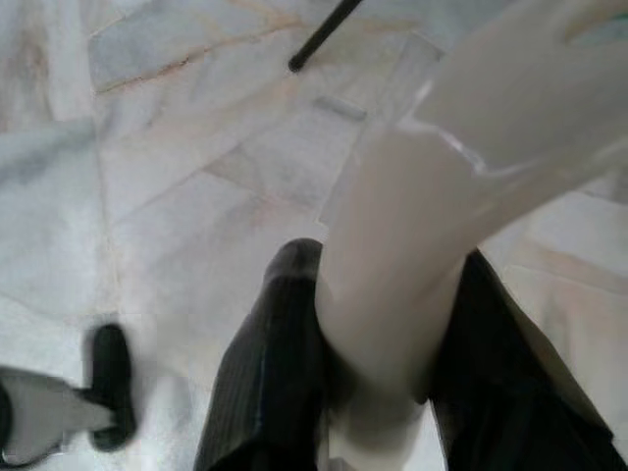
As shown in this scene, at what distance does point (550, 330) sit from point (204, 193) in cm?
64.3

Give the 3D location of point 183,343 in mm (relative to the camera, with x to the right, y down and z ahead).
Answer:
(-218, 191, 655)

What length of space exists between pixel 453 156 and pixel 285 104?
2.178 ft

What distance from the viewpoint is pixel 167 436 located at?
636mm

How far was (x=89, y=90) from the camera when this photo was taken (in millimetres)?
711

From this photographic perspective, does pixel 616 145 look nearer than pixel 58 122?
Yes

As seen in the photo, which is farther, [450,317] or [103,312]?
[103,312]

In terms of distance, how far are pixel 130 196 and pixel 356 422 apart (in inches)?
27.71

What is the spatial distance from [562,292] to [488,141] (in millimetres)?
746

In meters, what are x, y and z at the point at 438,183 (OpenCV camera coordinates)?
(0.024, -0.009, 0.078)

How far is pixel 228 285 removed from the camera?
66.7 cm

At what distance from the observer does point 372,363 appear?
0.199ft

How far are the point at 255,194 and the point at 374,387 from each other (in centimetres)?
63.7

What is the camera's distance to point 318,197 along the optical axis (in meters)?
0.685

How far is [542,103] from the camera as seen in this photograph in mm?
66

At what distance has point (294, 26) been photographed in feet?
2.341

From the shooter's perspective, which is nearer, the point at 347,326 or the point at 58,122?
the point at 347,326

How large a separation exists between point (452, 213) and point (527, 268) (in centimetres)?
70.3

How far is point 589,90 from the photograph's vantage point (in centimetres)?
6.3

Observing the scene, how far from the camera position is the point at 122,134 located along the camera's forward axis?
701 millimetres

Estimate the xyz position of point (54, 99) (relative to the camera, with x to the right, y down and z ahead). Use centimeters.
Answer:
(-46.8, -23.3, 71.1)
